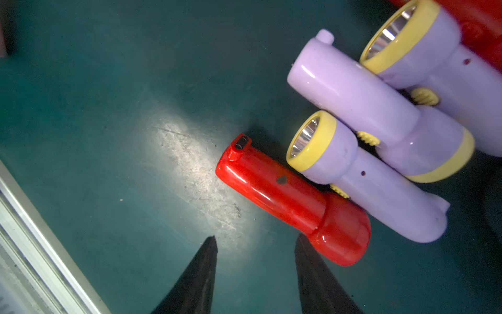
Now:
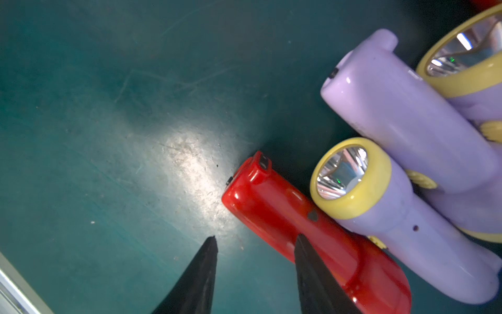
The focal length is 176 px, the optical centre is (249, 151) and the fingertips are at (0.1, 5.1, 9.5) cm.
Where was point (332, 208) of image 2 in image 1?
[297, 163]
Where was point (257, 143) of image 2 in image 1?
[246, 125]
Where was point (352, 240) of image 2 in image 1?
[321, 193]
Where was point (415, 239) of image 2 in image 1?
[366, 183]
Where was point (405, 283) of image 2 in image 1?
[365, 222]
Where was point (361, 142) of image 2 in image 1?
[319, 113]
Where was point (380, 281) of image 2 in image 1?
[343, 220]
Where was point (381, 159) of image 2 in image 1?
[327, 121]
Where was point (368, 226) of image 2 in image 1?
[324, 173]
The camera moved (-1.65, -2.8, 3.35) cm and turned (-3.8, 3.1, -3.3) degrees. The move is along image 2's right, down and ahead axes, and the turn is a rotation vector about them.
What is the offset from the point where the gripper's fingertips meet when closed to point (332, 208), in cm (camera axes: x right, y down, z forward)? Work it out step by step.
Match in image 1: (297, 163)
Lens distortion: small
Corrected for the turn = (297, 163) rotated by (3.8, -3.1, 3.3) degrees = (286, 154)
Disparity in y = 154 − 208 = -54 px
Pixels from centre = 154 − 151 = 3 px
Depth = (focal length × move down − pixels from centre × move ahead) ÷ disparity = (176 × (-2.8) − 3 × 3.35) ÷ (-54) = (-492.8 − 10.05) ÷ (-54) = -502.85 ÷ (-54) = 9.3 cm
Right of the camera ≈ 4.4 cm
Down from the camera ≈ 2.8 cm
From the fingertips = (right, down, depth) − fingertips = (4.4, 2.8, 9.3) − (0.1, 5.1, 9.5) = (4.3, -2.3, -0.2) cm
Would closing now pinch that exact spot? no
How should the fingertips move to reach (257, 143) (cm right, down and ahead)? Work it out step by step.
Match in image 1: (246, 125)
Lens distortion: small, but non-square pixels can throw off triangulation
Estimated depth ≈ 12.7 cm
Right of the camera = (x − centre x) × depth ÷ focal length = (257 − 249) × 12.7 ÷ 176 = 0.6 cm
Down from the camera = (y − centre y) × depth ÷ focal length = (143 − 151) × 12.7 ÷ 176 = -0.6 cm
From the fingertips = (right, down, depth) − fingertips = (0.6, -0.6, 12.7) − (0.1, 5.1, 9.5) = (0.5, -5.7, 3.2) cm
Would closing now pinch that exact spot? no
